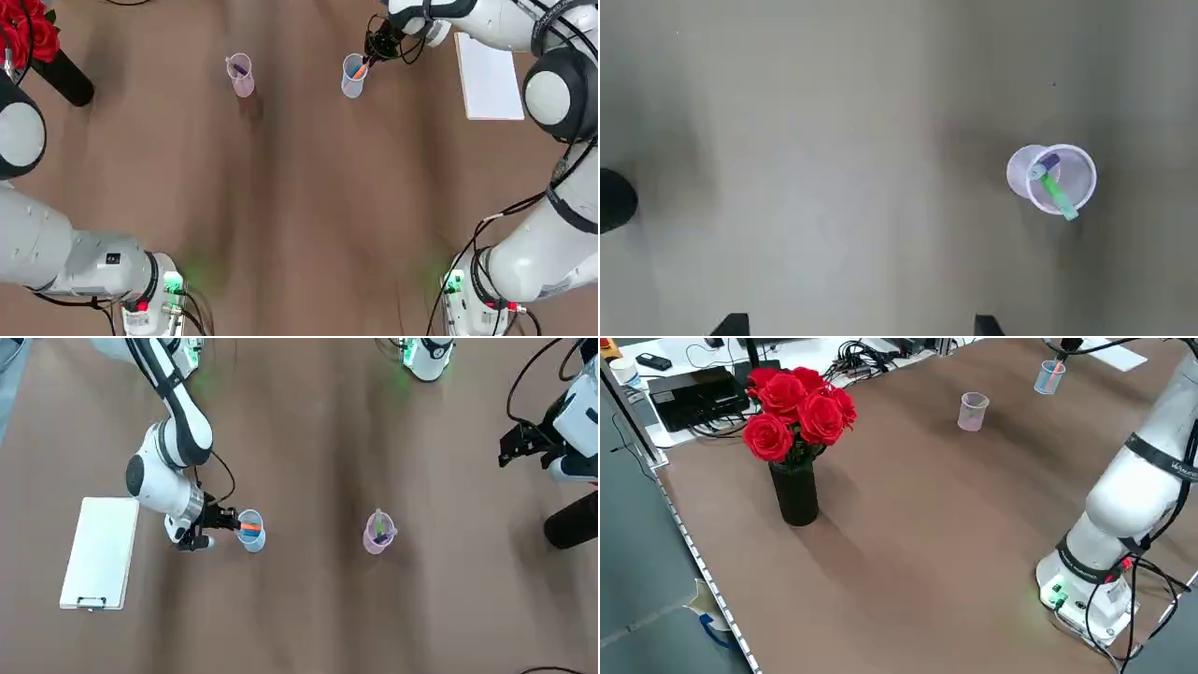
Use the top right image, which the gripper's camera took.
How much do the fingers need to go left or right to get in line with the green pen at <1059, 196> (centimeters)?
It's 22.8 cm right.

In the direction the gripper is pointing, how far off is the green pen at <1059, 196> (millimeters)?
342 mm from the fingertips.

